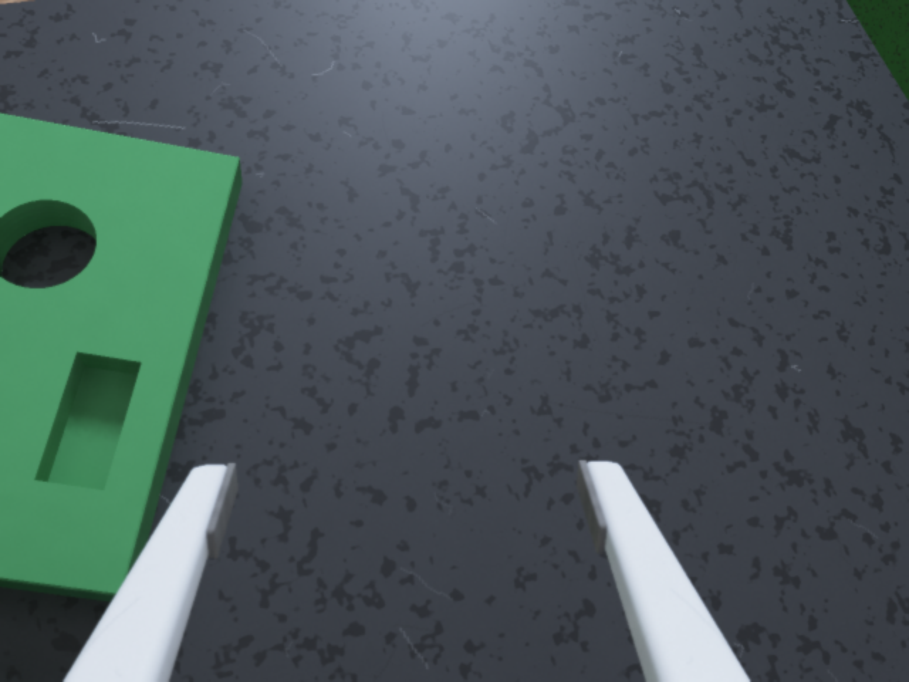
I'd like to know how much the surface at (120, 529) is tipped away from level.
0 degrees
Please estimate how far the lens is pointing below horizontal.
63 degrees
